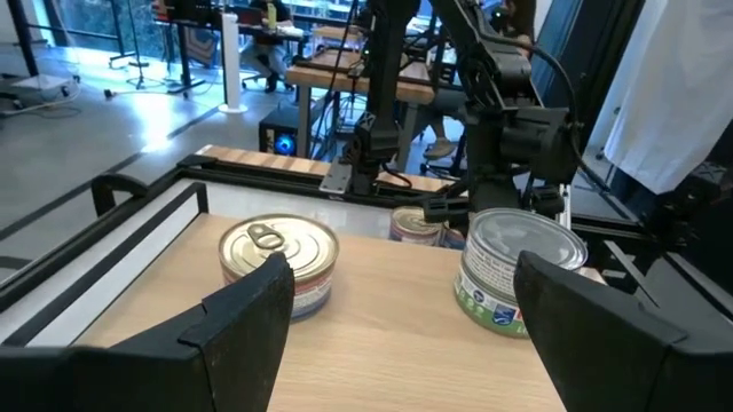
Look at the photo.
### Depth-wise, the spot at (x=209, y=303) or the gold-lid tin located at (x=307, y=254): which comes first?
The spot at (x=209, y=303) is closer to the camera.

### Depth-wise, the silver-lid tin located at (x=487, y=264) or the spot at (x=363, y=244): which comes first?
The silver-lid tin located at (x=487, y=264) is closer to the camera.

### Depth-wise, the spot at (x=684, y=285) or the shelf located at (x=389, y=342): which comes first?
The shelf located at (x=389, y=342) is closer to the camera.

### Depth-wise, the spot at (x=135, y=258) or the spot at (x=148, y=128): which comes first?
The spot at (x=135, y=258) is closer to the camera.

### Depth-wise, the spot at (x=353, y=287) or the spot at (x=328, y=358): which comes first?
The spot at (x=328, y=358) is closer to the camera.

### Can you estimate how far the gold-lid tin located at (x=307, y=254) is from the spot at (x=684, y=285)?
I'd say 258.6 centimeters.

